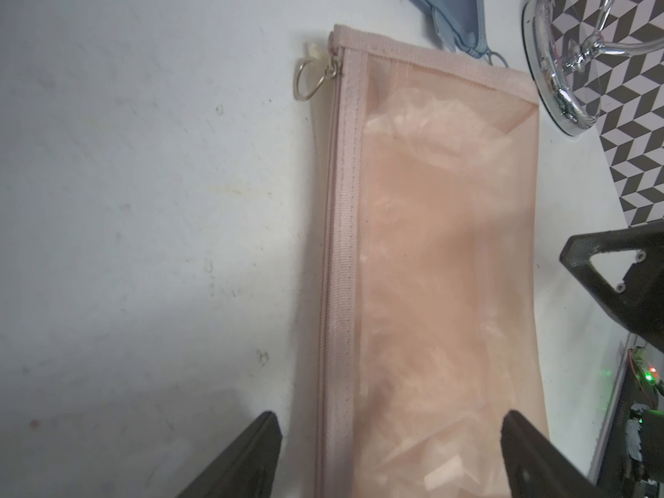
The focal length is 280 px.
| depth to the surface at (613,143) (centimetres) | 39 |
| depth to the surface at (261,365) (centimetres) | 11 |
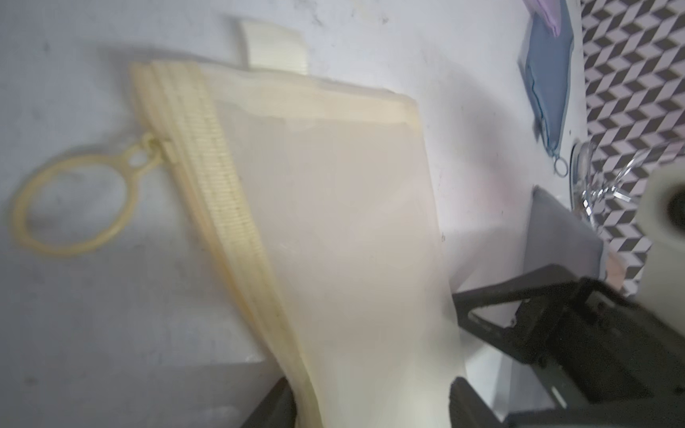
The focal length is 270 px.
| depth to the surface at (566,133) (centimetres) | 41 |
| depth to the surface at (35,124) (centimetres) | 7 |
